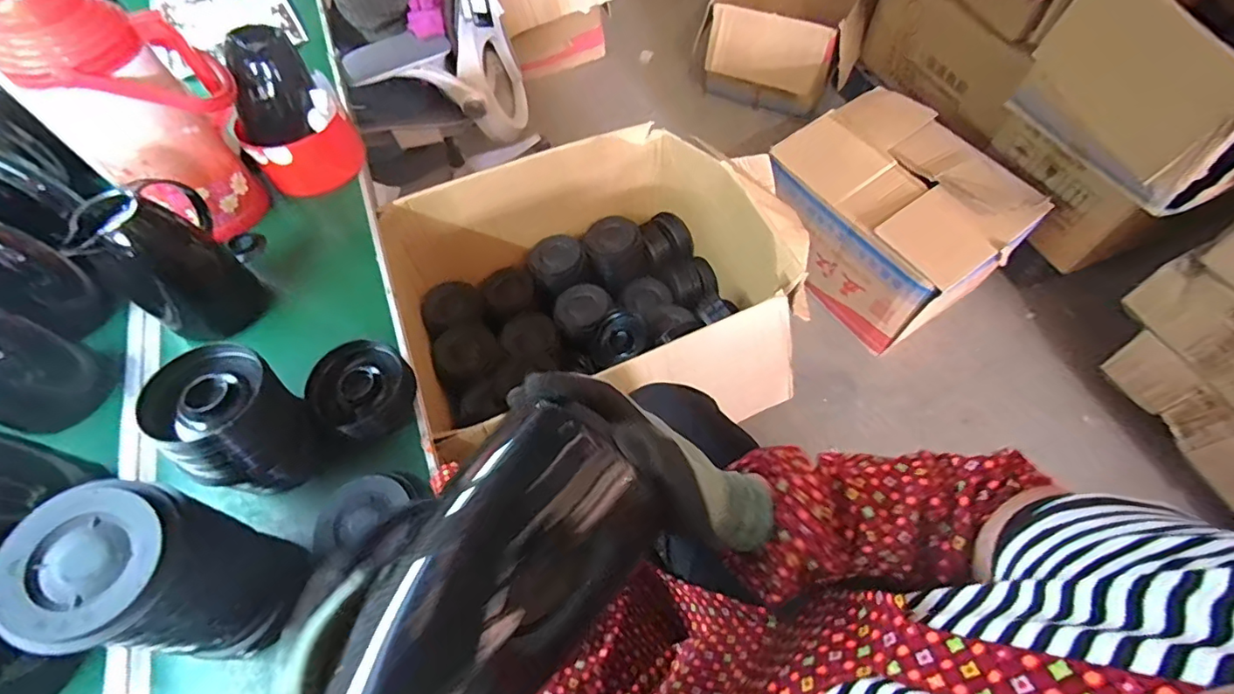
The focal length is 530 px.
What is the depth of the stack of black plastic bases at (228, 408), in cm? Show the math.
Edges: (135, 417), (310, 417)
Actual span ≈ 20.3 cm
Span in pixels = 310 − 135 = 175 px
Distance from the camera = focal length × actual span / span in pixels = 530 × 20.3 / 175 = 61.5 cm
